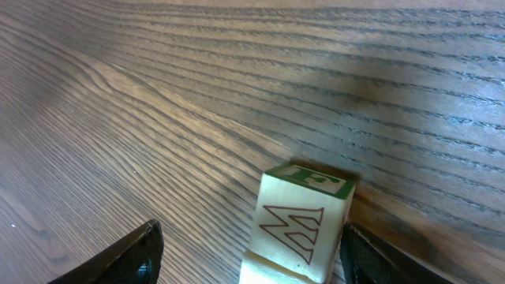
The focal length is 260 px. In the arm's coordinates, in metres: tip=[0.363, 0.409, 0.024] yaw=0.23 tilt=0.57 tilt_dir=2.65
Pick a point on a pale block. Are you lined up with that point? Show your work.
Pale block: pixel (305, 196)
Spot straight below the gripper: (249, 234)
Offset right in the picture ≈ 0.020 m
Offset up in the picture ≈ 0.017 m
Picture right, in the arm's axes = (cos(yaw), sin(yaw)) = (cos(0.23), sin(0.23)) = (0.974, 0.228)
Picture up, in the arm's axes = (-sin(yaw), cos(yaw)) = (-0.228, 0.974)
Move = offset right · picture right + offset up · picture up = 0.020 · (0.974, 0.228) + 0.017 · (-0.228, 0.974) = (0.016, 0.021) m
Target = tip + move = (0.363, 0.409) + (0.016, 0.021) = (0.379, 0.430) m
Length of the move = √(0.016² + 0.021²) = 0.026 m
Lined up (within 0.02 m)? 0.026 ≥ 0.02, so no
